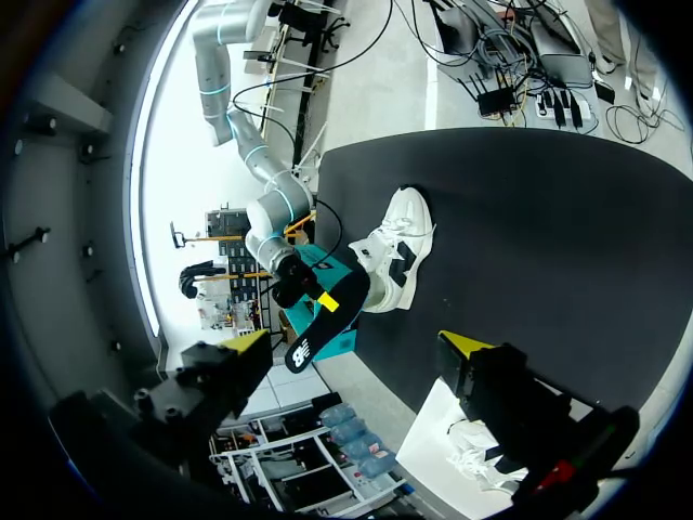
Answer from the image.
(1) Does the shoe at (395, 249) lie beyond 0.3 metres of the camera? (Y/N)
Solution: Y
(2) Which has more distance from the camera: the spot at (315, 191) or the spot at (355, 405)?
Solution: spot at (315, 191)
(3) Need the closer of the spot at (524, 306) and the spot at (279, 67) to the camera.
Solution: spot at (524, 306)
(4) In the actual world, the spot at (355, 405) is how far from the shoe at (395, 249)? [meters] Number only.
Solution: 2.63
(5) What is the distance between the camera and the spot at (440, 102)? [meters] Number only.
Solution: 1.14
